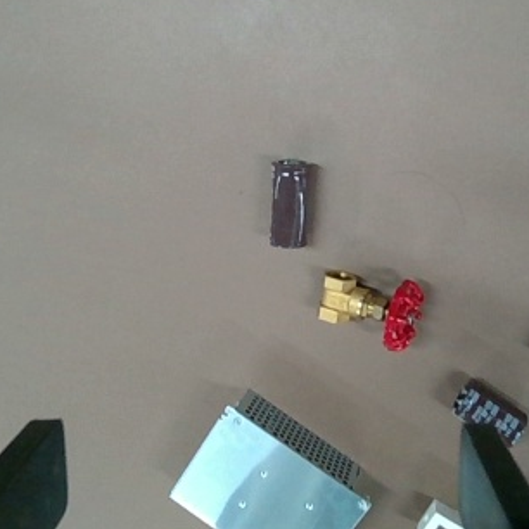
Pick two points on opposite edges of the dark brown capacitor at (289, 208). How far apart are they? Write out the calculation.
Physical size ≈ 6.4 cm
Edges: (287, 248), (293, 160)
Size in pixels = √((293 - 287)² + (248 - 160)²) = 88 px
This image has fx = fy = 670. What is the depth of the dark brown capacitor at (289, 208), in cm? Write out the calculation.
Distance from the camera = focal length · physical size / size in pixels = 670 · 6.4 / 88 = 48.7 cm
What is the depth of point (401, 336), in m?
0.464
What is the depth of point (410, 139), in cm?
48.1
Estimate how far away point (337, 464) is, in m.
0.518
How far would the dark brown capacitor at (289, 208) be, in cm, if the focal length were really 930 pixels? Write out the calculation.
Distance from the camera = focal length · physical size / size in pixels = 930 · 6.4 / 88 = 67.6 cm
